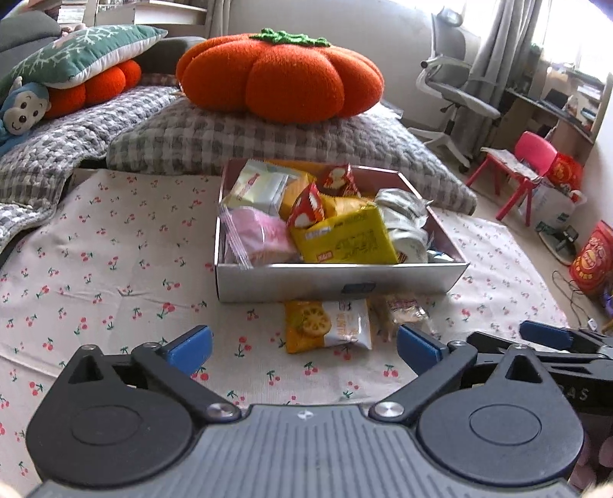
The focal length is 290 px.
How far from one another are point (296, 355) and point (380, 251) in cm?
11.3

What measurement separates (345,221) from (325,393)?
0.144 m

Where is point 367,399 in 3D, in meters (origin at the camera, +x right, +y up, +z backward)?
(0.049, -0.106, -0.195)

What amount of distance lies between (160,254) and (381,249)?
8.53 inches

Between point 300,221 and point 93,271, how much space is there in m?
0.219

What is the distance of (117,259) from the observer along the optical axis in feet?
0.825

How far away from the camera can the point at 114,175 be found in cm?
34.2

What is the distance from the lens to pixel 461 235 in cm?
39.5

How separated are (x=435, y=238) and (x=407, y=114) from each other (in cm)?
217.5

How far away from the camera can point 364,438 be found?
0.051 meters

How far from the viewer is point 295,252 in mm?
254

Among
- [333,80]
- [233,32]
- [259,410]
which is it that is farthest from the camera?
[233,32]

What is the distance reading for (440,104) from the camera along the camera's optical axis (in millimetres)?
1888

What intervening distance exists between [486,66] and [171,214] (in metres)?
2.313

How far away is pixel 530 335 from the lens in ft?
0.623

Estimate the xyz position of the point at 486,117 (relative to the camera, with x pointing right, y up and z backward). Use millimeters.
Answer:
(1359, 1066, -1607)

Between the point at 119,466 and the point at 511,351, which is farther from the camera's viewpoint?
the point at 511,351

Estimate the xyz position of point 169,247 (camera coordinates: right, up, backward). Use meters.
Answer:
(-0.141, 0.013, -0.278)

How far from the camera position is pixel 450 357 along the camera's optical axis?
0.268ft

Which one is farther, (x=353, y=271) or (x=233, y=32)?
(x=233, y=32)

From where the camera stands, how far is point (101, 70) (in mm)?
383

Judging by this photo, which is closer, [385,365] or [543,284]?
[385,365]

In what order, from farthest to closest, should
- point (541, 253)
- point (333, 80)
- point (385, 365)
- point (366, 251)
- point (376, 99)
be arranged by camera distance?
1. point (541, 253)
2. point (376, 99)
3. point (333, 80)
4. point (366, 251)
5. point (385, 365)
